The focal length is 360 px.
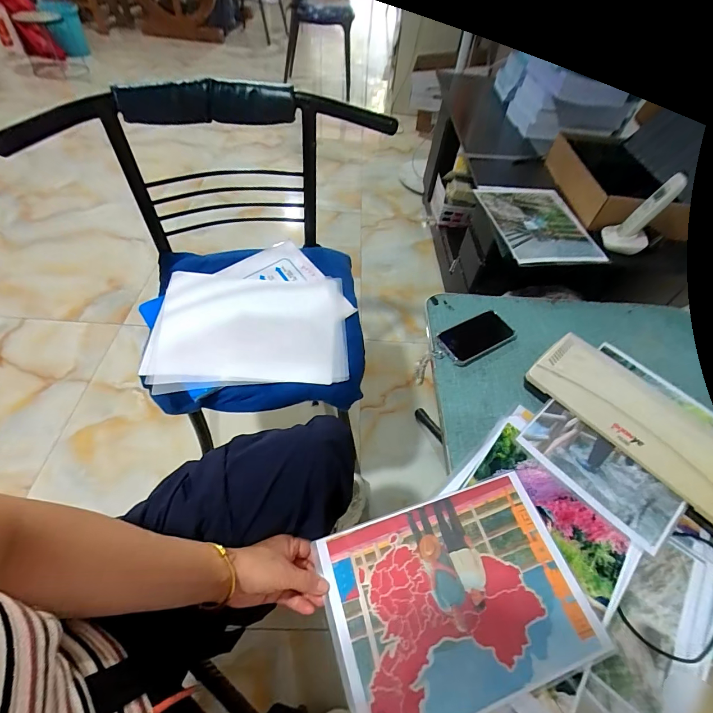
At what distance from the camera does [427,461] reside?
3.226 ft

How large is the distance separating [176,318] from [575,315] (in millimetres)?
785

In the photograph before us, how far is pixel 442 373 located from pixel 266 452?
0.332 metres

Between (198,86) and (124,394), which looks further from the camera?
(124,394)

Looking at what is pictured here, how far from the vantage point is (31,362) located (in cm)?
112.2

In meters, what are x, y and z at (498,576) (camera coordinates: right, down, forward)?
(0.177, 0.274, 0.443)

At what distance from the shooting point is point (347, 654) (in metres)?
0.388

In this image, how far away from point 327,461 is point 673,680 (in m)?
0.451

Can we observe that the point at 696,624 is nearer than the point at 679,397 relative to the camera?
Yes

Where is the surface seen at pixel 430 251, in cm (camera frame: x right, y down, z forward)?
(30.8, -43.4, 147.2)

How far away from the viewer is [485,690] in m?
0.382

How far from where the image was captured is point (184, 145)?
1.971 m

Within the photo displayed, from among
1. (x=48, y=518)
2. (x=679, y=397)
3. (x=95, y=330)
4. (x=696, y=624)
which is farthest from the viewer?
(x=95, y=330)

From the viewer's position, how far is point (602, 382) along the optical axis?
1.896ft

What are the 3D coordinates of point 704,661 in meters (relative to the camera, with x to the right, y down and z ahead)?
(0.399, 0.350, 0.408)

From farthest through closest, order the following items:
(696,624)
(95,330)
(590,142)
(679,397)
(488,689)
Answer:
(95,330) → (590,142) → (679,397) → (696,624) → (488,689)

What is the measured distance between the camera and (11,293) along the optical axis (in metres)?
1.262

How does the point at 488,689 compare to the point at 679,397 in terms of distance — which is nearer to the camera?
the point at 488,689

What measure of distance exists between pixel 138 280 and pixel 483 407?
4.329ft

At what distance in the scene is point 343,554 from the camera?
1.459ft

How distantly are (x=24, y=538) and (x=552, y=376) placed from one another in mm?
667

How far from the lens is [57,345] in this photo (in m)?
1.180

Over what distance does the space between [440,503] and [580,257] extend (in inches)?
24.19
